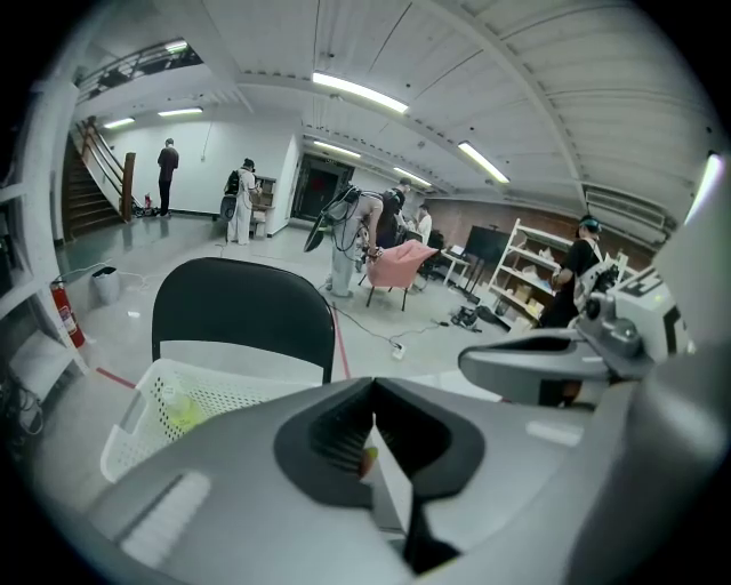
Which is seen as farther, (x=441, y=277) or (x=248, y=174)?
(x=441, y=277)

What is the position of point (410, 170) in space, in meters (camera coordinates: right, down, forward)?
(1.127, -3.494, 4.274)

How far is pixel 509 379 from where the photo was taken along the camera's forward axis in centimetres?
8.8

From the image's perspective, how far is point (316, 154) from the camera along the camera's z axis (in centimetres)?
423.6

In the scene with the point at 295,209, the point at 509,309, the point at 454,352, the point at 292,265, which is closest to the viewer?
the point at 454,352

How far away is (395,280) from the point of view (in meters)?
1.960

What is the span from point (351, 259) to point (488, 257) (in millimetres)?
3302

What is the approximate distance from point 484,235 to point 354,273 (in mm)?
3164

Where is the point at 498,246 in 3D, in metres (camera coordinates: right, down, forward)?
(2.769, -1.010, 3.187)

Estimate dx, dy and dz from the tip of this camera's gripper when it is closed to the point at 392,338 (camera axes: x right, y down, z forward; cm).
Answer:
(18.8, 37.8, 145.5)

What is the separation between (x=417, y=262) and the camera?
75.19 inches

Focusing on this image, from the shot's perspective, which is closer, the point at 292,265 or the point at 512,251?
the point at 292,265

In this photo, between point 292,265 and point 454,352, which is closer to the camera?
point 454,352

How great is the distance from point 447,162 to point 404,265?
136.47 inches

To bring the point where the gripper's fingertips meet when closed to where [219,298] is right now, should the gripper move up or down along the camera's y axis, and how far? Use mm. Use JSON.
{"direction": "up", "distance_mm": 40}

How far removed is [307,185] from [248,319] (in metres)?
5.692

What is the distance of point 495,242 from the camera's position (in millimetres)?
3268

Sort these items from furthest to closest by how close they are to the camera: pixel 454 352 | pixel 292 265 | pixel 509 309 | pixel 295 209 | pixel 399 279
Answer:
pixel 295 209 → pixel 509 309 → pixel 292 265 → pixel 399 279 → pixel 454 352

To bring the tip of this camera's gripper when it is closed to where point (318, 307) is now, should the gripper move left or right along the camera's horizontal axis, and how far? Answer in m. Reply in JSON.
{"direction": "left", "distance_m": 0.122}

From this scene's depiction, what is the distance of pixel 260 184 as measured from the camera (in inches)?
111.30

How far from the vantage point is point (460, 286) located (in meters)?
4.234

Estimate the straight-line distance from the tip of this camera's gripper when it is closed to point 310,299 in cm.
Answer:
28.5

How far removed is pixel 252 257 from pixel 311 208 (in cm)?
345.6

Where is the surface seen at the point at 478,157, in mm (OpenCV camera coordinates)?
(1630, -2074, 1973)

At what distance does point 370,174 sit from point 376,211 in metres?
4.432

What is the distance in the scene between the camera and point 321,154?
4.195 meters

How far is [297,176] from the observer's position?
4.370 metres
